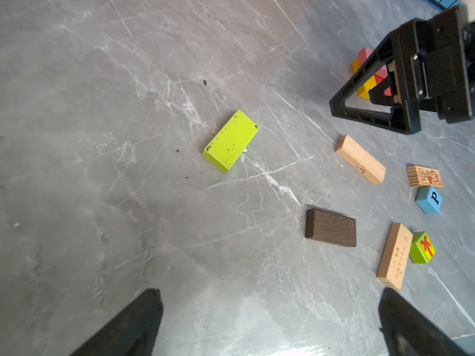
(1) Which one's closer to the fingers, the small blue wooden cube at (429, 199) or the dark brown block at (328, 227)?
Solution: The dark brown block
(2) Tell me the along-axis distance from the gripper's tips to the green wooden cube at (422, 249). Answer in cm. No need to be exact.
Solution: About 15 cm
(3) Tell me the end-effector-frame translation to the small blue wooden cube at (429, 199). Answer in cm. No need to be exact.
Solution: Right by 24 cm / down by 9 cm / forward by 21 cm
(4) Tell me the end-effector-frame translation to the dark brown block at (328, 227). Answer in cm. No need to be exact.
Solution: Right by 7 cm / down by 7 cm / forward by 13 cm
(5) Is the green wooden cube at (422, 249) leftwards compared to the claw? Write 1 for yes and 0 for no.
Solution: 0
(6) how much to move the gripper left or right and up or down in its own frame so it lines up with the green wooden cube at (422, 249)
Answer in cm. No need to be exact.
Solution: Right by 20 cm / down by 13 cm
